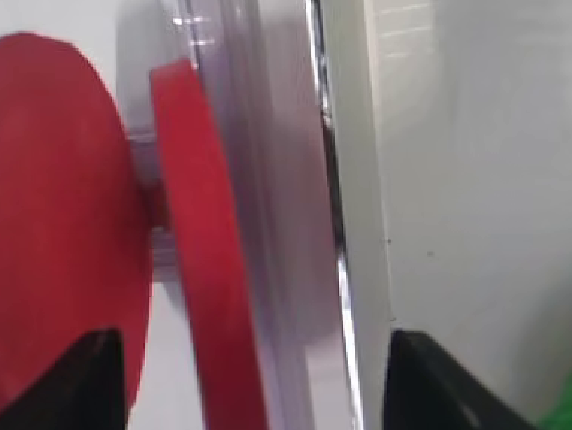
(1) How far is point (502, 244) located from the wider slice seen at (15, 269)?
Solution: 4 inches
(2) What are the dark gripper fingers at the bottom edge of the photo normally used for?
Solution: Grasping and holding objects.
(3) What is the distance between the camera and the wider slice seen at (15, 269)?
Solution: 4 inches
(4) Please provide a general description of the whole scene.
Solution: The photo shows a rounded red piece and a narrow red strip on the left, beside clear plastic. Pale surfaces and a shiny edge occupy the middle and right, and a bit of green appears in the lower right corner. The dark, blurred fingers of a gripper are visible along the bottom.
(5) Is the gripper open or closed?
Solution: It is open.
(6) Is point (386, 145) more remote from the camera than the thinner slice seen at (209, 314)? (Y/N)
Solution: Y
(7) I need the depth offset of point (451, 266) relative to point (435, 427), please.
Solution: 3 inches
